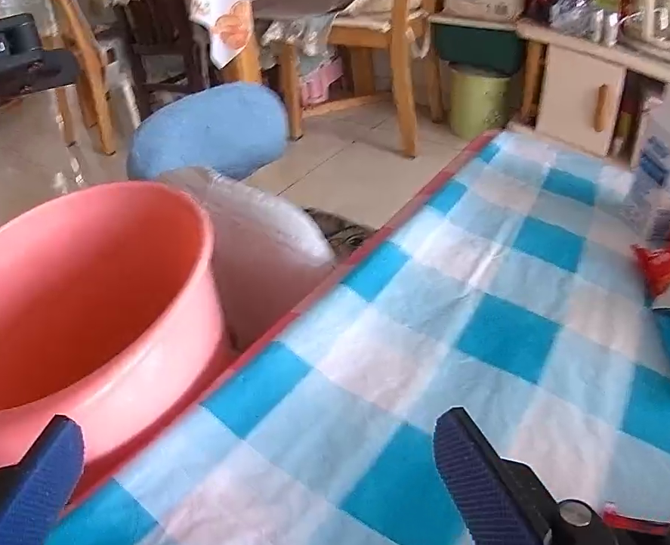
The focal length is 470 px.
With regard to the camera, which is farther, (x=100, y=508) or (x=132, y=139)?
(x=132, y=139)

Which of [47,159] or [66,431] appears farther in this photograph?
[47,159]

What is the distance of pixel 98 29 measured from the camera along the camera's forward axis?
4.506ft

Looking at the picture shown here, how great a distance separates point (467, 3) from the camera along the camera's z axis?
1.309m

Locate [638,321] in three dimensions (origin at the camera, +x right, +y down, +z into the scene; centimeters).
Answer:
(21.4, 3.1, 27.0)

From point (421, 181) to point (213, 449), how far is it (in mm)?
1236

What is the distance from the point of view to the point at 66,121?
67.32 inches

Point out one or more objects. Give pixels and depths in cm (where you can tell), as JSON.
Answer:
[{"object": "bucket", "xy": [84, 311], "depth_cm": 33.3}, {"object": "blue-checked tablecloth", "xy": [341, 478], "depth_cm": 19.8}, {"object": "white bottle", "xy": [669, 168]}]

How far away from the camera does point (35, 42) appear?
114mm

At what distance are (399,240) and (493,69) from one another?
1322mm

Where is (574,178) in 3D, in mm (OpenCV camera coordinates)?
(247, -96, 421)

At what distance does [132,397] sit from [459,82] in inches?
59.95

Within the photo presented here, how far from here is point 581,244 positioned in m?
0.336

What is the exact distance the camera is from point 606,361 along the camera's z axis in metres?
0.246

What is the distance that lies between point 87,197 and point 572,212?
0.402 m

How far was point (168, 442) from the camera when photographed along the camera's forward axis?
20.5 cm

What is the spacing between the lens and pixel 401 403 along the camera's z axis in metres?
0.230

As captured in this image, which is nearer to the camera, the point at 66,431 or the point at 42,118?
the point at 66,431
